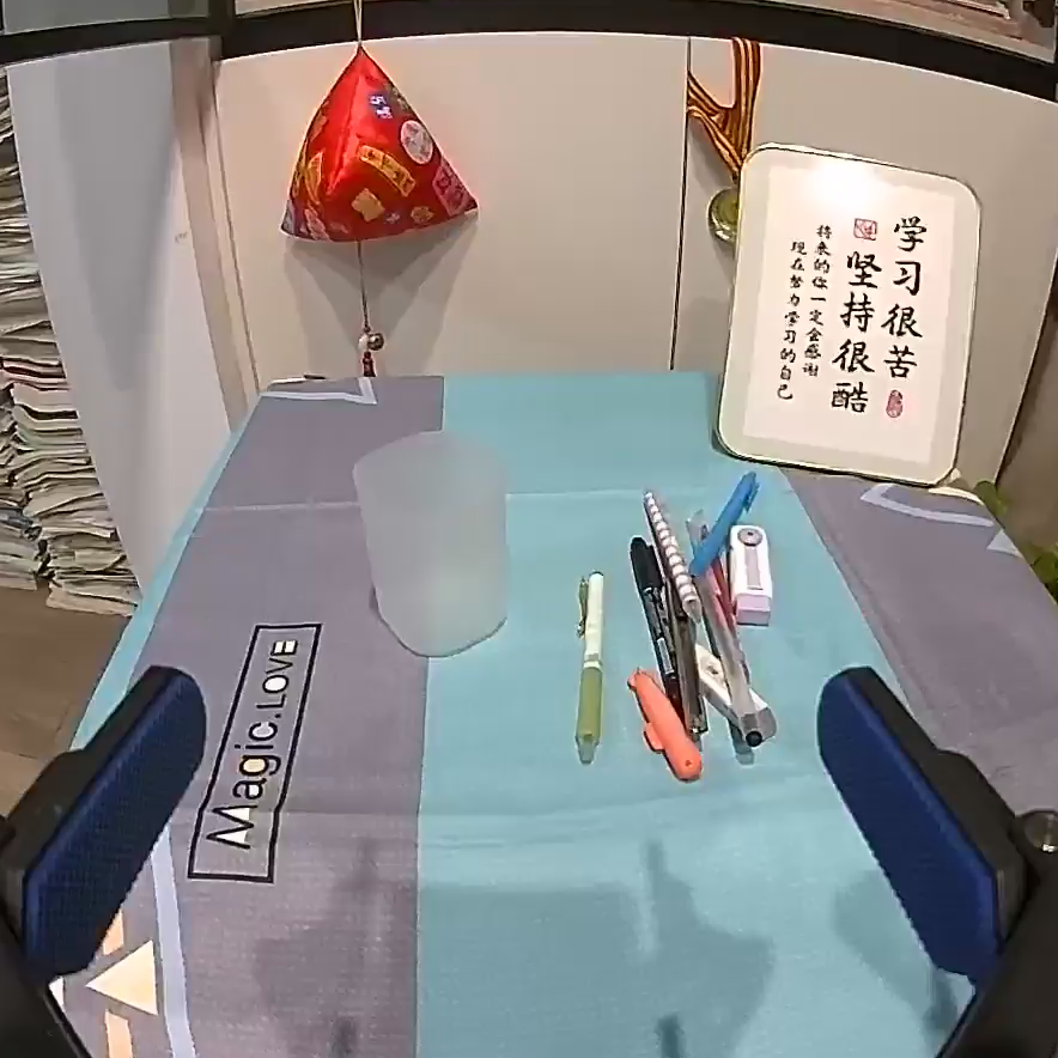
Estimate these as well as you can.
Of the pair the green pen at (593, 582) and the orange marker at (667, 733), the one farther out is the green pen.
The estimated length of the frosted cup at (467, 588) is 114mm.
Of the white eraser at (753, 588) and the blue pen at (746, 490), the one in front from the camera's view is the white eraser.
To grasp the frosted cup at (467, 588), the gripper must open about 68mm.
In this image, the depth of the frosted cup at (467, 588) is roughly 362mm.
The distance of the blue pen at (746, 490) from the white eraser at (753, 588) is about 103mm.
